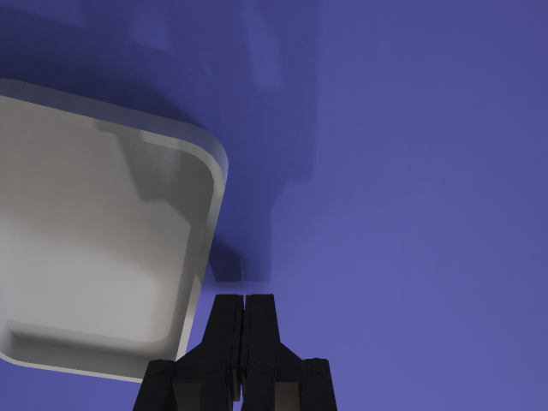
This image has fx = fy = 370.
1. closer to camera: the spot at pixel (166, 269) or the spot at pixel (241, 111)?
The spot at pixel (241, 111)
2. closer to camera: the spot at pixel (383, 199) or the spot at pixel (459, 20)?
The spot at pixel (459, 20)
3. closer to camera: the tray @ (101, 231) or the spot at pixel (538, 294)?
The tray @ (101, 231)
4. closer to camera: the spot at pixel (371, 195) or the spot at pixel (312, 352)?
The spot at pixel (371, 195)
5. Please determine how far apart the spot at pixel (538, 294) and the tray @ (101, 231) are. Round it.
0.17 metres
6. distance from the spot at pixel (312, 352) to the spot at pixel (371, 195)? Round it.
0.08 metres
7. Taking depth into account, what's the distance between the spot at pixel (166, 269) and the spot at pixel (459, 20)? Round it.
0.12 metres
